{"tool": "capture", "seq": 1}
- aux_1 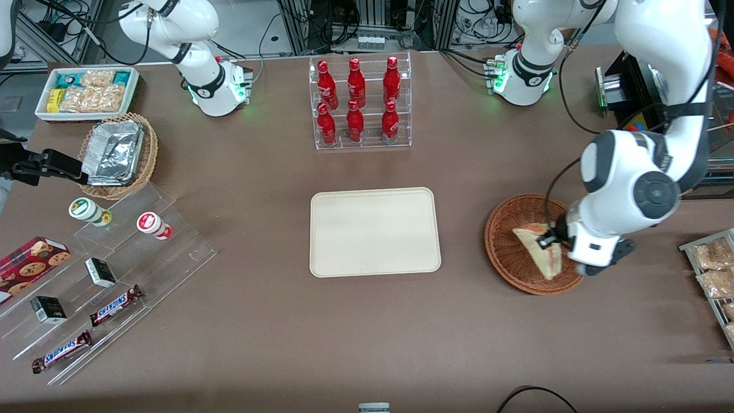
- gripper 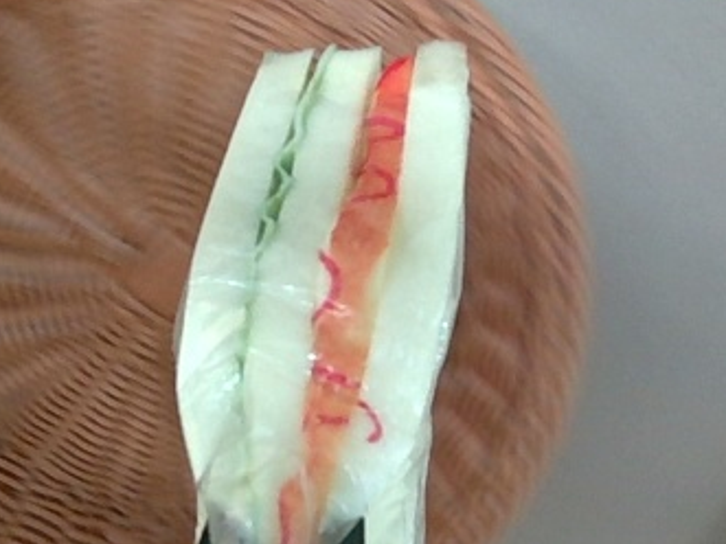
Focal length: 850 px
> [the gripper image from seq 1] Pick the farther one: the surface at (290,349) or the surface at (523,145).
The surface at (523,145)
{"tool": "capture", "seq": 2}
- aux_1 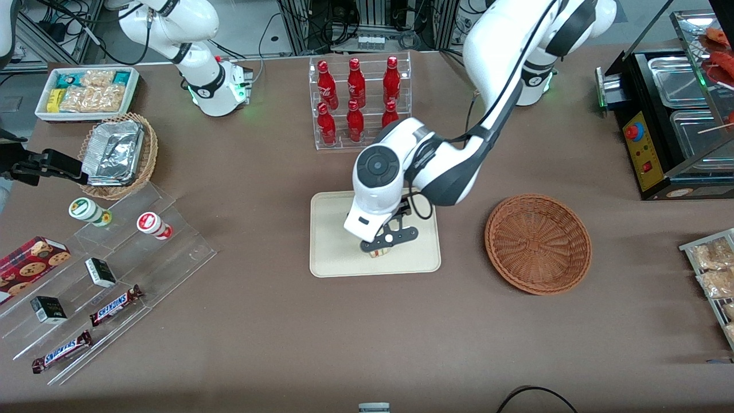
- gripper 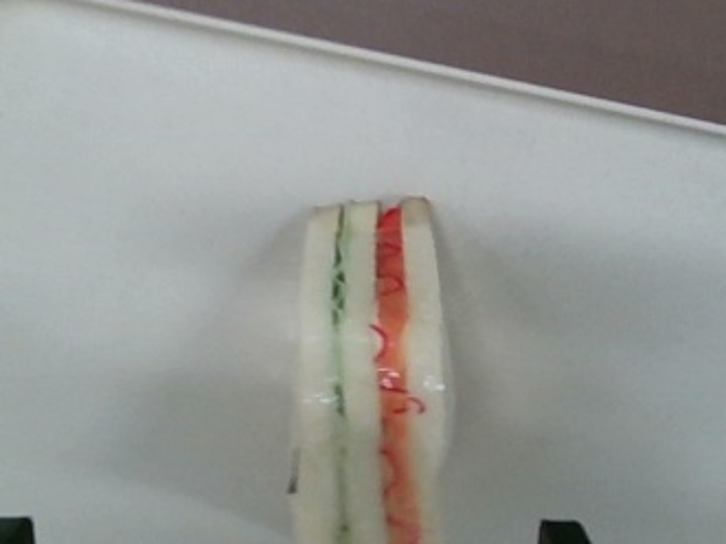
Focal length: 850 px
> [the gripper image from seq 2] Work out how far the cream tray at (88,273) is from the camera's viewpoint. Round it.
Roughly 13 inches
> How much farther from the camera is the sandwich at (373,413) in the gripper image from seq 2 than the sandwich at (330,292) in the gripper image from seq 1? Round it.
5 inches
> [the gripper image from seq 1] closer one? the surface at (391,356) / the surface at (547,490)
The surface at (391,356)
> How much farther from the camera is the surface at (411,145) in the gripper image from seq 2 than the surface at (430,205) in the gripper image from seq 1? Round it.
6 inches
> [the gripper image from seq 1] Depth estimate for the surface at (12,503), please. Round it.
Roughly 13 inches
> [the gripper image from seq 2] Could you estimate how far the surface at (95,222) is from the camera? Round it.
Roughly 13 inches
